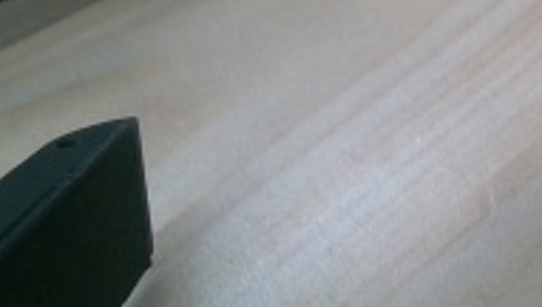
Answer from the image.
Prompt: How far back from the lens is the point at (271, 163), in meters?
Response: 0.102 meters.

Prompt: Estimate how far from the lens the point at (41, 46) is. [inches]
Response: Somewhere near 4.4 inches.

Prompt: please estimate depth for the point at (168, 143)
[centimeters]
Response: Looks like 10.4 centimeters.

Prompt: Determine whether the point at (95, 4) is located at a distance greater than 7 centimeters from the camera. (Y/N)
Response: Y

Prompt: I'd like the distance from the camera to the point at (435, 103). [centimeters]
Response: It's about 10.5 centimeters away.

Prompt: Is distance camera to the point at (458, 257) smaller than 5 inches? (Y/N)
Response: Y

